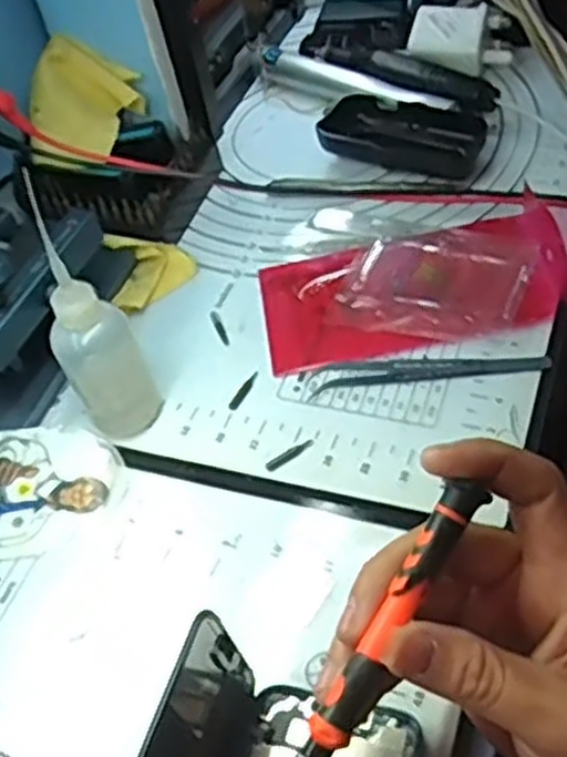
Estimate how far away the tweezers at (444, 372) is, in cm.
45.8
